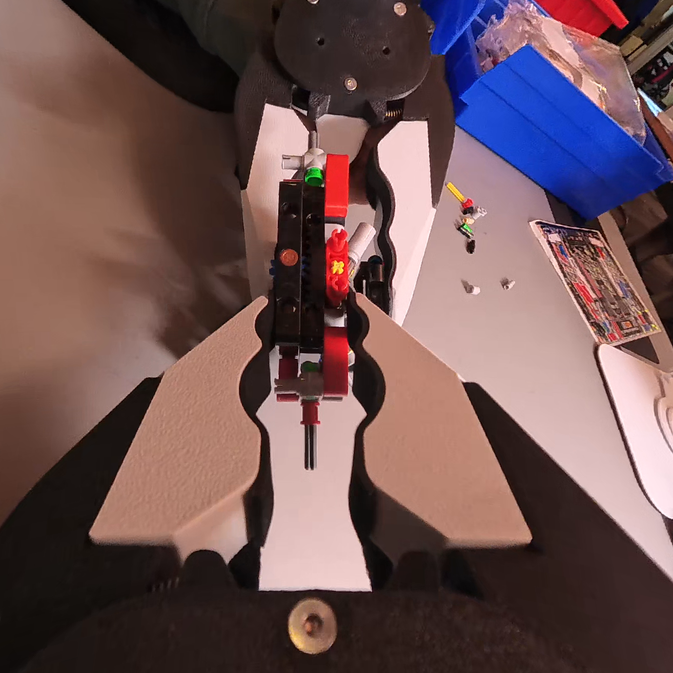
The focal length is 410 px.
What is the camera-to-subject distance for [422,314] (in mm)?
306

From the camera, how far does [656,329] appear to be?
0.57 metres

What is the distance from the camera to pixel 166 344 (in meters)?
0.19

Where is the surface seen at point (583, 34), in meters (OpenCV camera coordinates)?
(0.328, -0.403, 0.572)

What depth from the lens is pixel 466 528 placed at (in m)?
0.07

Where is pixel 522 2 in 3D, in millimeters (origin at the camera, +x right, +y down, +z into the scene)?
(238, -432, 550)

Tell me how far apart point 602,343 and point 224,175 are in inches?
16.46

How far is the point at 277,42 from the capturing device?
183mm

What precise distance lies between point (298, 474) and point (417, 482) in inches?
5.40

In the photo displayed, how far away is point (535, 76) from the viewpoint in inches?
17.37

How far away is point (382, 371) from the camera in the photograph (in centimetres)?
9.8

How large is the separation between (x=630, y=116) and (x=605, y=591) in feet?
2.16

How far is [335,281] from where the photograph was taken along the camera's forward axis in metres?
0.13

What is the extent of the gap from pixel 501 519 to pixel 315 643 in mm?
34

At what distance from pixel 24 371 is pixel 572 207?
0.65 metres

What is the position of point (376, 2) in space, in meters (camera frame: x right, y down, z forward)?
(0.018, -0.152, 0.189)

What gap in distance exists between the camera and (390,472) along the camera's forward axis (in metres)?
0.07
